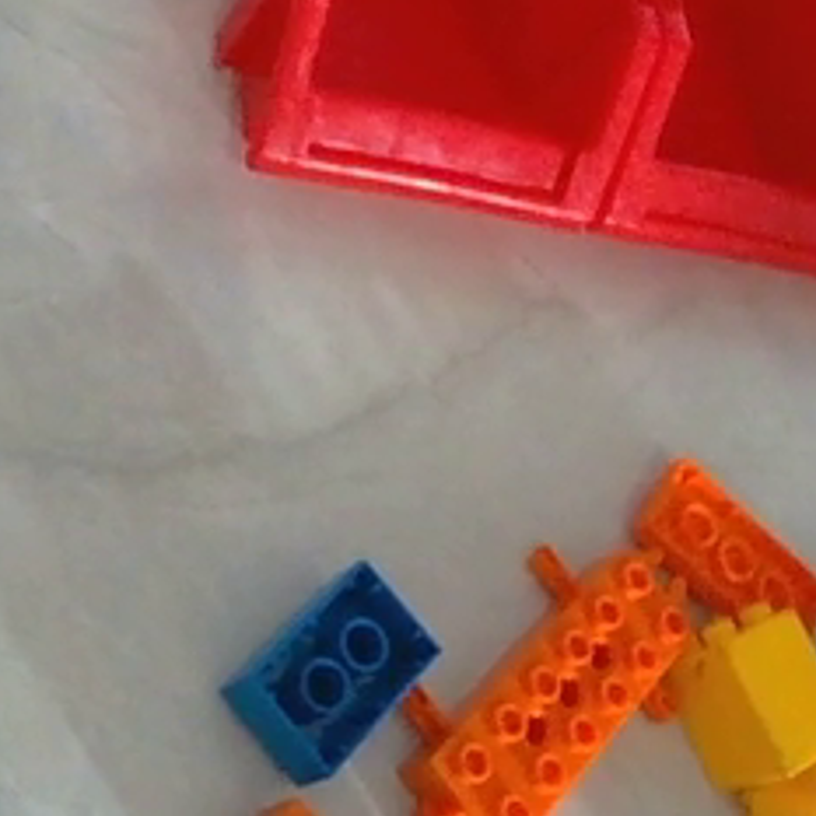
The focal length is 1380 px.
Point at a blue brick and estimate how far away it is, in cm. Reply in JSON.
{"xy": [313, 695], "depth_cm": 35.0}
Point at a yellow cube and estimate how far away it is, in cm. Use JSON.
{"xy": [761, 709], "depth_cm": 38.0}
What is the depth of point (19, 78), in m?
0.420
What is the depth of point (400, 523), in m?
0.399
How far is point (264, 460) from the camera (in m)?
0.391
